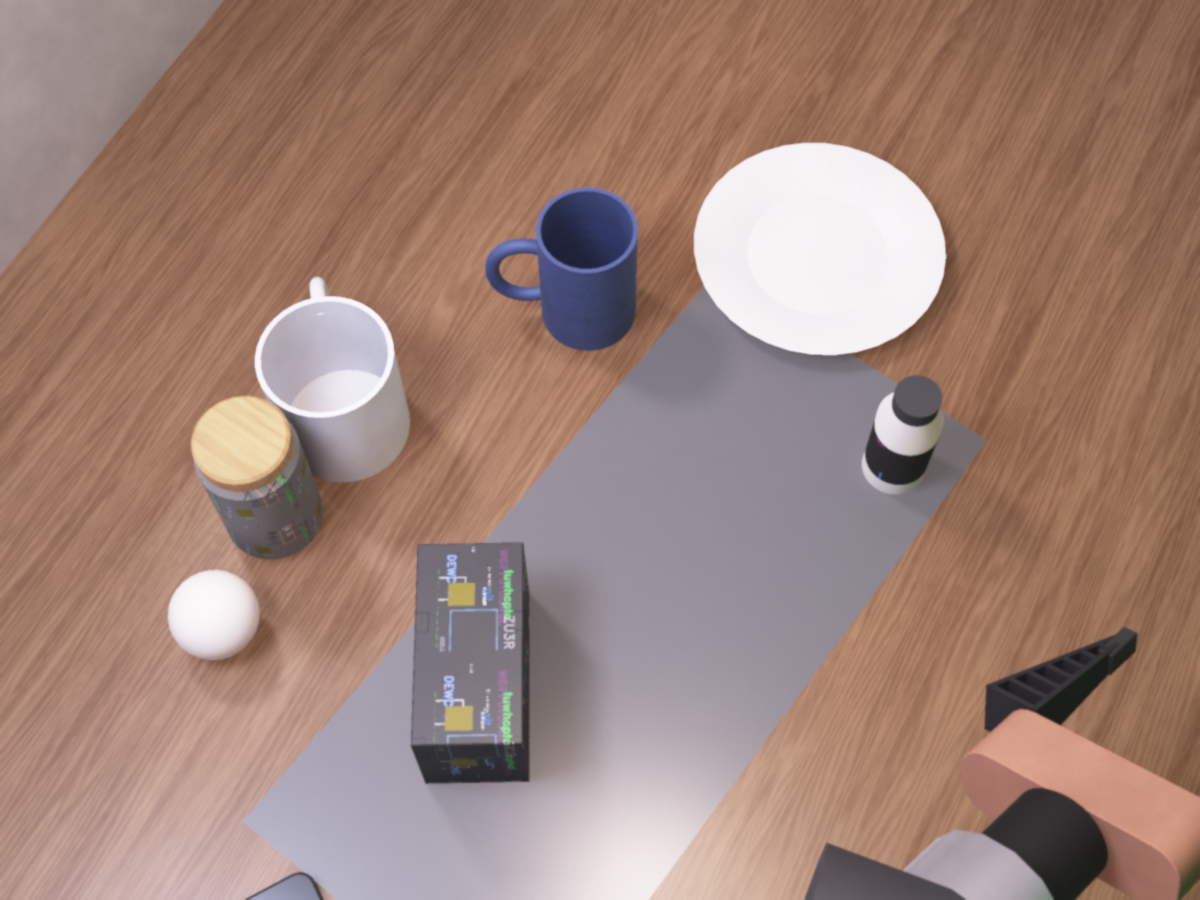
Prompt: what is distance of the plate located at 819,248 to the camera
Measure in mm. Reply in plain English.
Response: I'd estimate 1191 mm.

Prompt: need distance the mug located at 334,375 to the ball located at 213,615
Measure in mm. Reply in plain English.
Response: ~210 mm

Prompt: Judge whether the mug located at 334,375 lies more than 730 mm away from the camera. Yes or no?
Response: yes

